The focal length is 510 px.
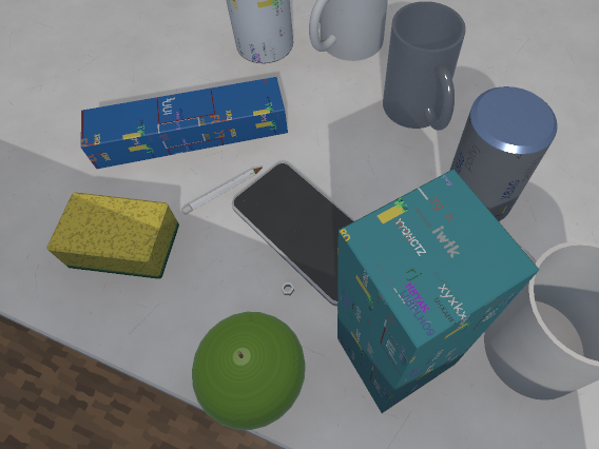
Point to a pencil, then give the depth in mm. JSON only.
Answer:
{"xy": [219, 191], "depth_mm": 488}

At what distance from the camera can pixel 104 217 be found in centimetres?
44.3

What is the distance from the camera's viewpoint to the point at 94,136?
0.49 metres

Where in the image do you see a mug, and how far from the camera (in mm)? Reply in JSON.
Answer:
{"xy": [580, 315], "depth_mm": 393}

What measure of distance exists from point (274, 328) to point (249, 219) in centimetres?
13.3

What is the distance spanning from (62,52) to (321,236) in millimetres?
382

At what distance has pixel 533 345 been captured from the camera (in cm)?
32.2

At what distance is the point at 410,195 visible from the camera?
25.3 cm

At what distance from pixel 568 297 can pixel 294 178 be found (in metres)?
0.26

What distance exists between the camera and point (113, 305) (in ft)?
1.48

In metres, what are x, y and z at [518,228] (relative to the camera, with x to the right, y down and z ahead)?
(0.204, 0.004, 0.457)

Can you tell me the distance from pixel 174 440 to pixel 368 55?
1.00m

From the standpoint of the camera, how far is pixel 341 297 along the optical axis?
32.3 centimetres

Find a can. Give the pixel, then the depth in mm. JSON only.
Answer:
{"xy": [503, 145], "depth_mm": 357}

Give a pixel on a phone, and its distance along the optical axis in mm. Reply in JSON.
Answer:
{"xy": [296, 225], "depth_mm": 464}

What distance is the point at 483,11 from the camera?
0.59 metres

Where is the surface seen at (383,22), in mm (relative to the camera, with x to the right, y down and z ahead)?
(92, -223, 539)

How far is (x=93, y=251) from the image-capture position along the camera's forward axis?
429mm
